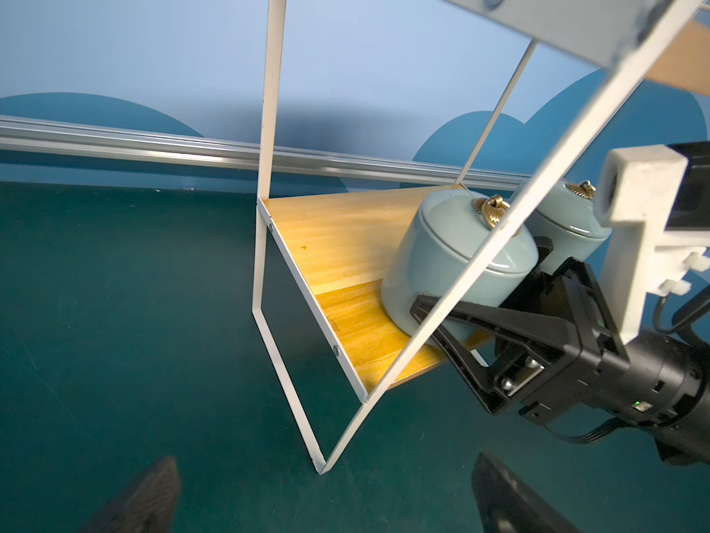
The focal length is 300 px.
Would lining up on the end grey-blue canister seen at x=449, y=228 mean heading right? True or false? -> true
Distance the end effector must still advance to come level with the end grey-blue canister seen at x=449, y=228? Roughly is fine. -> 10 cm
